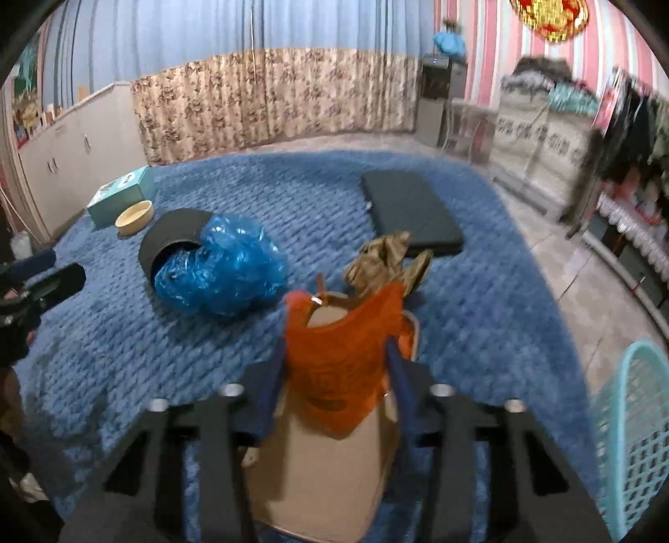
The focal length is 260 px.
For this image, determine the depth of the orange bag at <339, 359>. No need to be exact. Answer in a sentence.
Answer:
I'd say 4 in.
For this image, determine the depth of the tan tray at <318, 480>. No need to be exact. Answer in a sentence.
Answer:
I'd say 4 in.
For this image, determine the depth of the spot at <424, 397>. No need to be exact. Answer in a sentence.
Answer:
I'd say 3 in.
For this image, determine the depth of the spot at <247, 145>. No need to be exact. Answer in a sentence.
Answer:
I'd say 82 in.
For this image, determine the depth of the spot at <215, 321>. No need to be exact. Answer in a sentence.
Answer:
I'd say 7 in.
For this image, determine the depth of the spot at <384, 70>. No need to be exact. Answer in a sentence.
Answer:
I'd say 79 in.
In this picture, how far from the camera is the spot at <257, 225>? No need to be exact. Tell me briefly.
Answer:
Roughly 7 in from the viewpoint.
